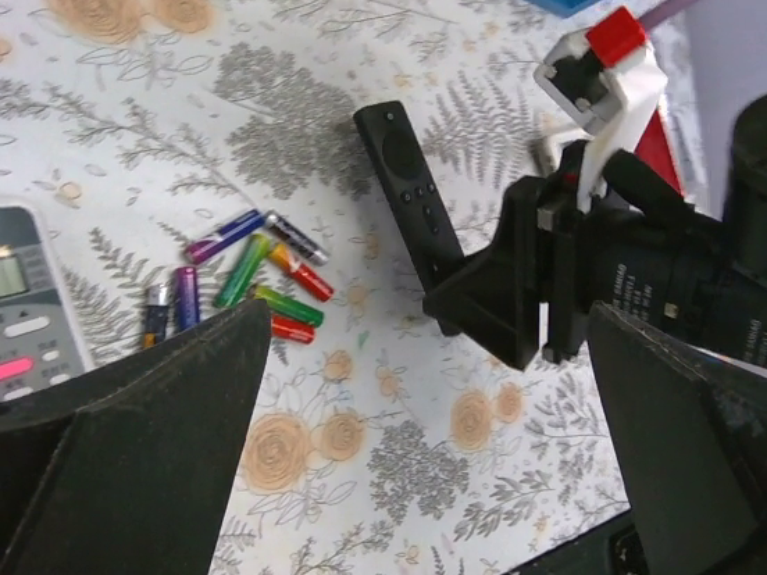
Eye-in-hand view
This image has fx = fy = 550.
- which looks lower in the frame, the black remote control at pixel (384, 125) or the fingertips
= the fingertips
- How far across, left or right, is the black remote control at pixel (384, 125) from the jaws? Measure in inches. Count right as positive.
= -1.2
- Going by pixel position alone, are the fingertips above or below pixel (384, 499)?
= above
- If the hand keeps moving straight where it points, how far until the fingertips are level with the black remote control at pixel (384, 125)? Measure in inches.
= 7.2
